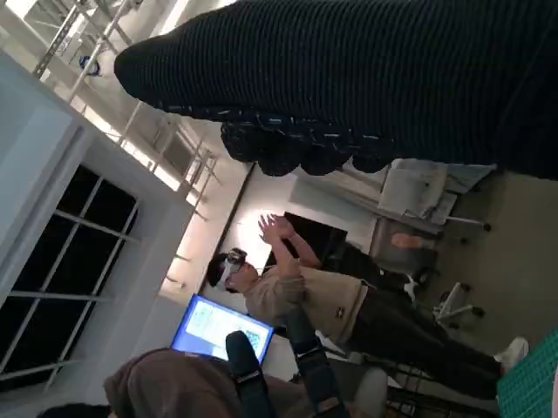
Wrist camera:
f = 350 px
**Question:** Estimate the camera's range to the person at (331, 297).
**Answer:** 1.630 m or so.

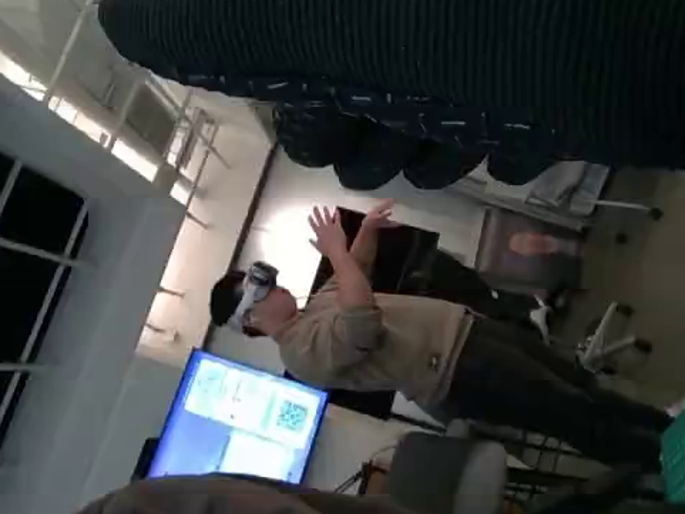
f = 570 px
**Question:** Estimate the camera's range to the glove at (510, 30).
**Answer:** 0.070 m or so.

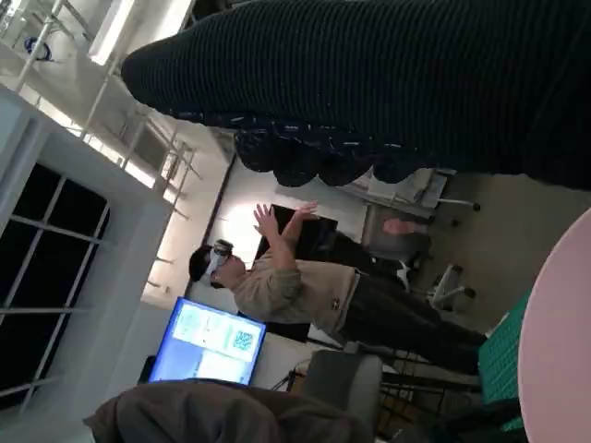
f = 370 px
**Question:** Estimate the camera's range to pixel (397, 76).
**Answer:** 0.069 m or so.

